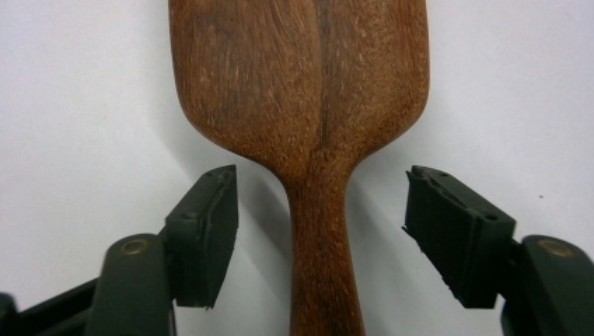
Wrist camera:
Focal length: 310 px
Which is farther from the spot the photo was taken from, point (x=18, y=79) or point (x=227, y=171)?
point (x=18, y=79)
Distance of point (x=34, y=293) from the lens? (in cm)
roughly 10.7 cm
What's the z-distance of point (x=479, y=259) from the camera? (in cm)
roughly 6.6 cm
